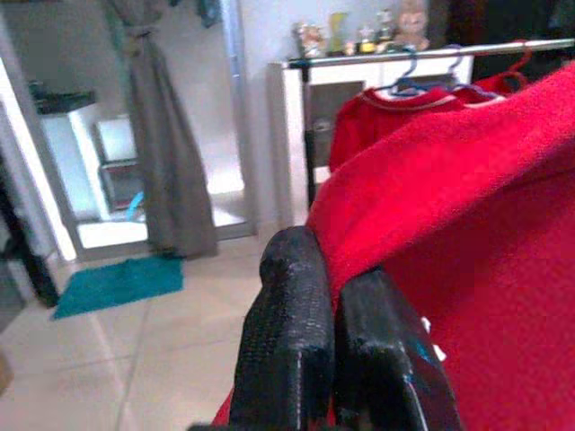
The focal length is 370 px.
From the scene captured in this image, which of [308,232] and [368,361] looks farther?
[308,232]

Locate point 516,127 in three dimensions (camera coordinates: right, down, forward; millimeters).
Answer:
(42, -17, 68)

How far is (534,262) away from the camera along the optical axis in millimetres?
100

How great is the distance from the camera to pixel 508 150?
6.7cm

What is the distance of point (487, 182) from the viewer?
66 mm

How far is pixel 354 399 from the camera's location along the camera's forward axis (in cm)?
6.1

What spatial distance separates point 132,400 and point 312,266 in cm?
117.7

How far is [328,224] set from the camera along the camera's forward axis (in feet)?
0.271

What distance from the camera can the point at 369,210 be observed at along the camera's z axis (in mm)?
77

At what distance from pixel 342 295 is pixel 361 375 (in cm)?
1.4

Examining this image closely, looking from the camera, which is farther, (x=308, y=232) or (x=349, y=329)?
(x=308, y=232)

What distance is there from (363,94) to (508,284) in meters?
0.936

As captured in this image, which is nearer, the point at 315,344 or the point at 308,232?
the point at 315,344

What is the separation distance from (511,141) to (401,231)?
0.085ft

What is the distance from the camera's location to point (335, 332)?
0.215 ft

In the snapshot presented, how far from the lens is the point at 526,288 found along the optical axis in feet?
0.329

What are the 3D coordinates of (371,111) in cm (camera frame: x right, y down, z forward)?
(21.0, -28.4, 95.9)

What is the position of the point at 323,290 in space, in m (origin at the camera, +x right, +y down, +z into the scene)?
(0.006, 0.013, 0.065)

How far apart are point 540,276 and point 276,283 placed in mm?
77

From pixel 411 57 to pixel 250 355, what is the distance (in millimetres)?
978

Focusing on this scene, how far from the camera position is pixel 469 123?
74 mm
